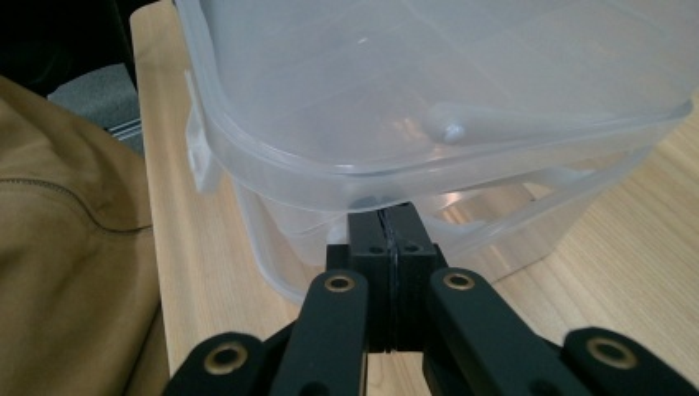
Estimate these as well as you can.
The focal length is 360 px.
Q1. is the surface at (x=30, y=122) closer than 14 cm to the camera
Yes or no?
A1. No.

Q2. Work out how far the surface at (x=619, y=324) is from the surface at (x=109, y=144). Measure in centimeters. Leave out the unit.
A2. 44.3

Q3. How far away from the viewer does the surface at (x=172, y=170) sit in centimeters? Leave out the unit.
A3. 32.4

